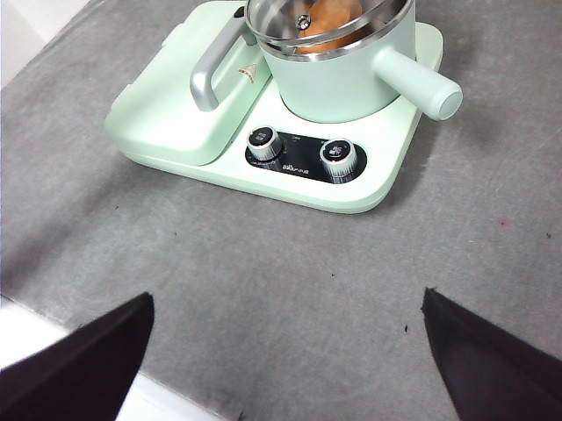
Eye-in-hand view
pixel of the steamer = (351, 79)
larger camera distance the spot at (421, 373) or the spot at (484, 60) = the spot at (484, 60)
